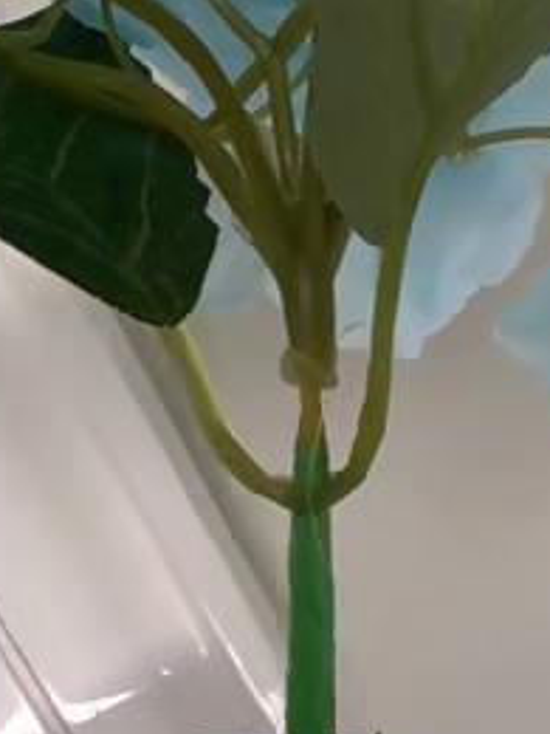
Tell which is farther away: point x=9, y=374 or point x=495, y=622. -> Point x=495, y=622
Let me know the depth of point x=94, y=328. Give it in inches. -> 13.3 in
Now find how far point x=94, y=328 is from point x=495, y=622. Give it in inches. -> 6.8 in
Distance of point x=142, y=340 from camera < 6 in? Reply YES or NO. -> NO
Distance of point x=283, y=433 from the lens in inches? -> 14.2 in
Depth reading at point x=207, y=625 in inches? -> 14.3 in
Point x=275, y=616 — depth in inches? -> 14.6 in
